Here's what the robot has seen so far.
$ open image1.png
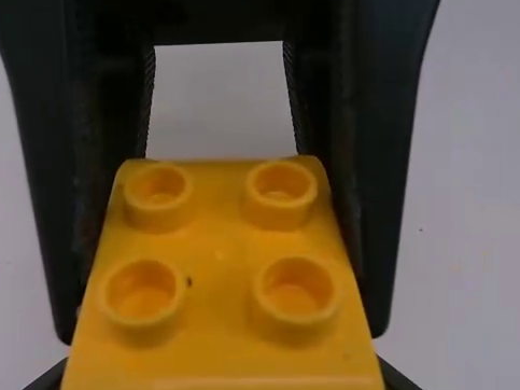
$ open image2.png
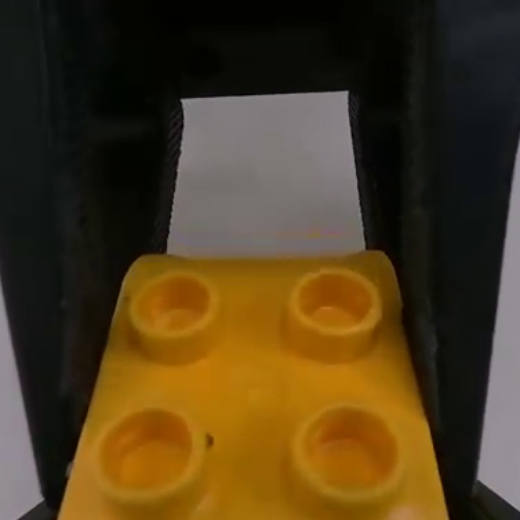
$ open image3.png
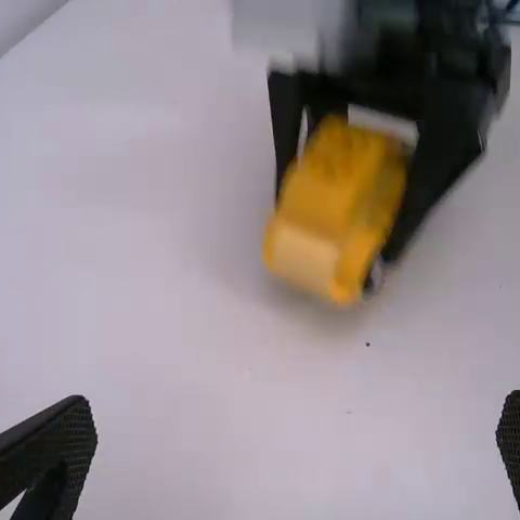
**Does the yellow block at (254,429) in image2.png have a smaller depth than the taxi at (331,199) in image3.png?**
yes

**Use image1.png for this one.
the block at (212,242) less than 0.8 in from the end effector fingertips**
no

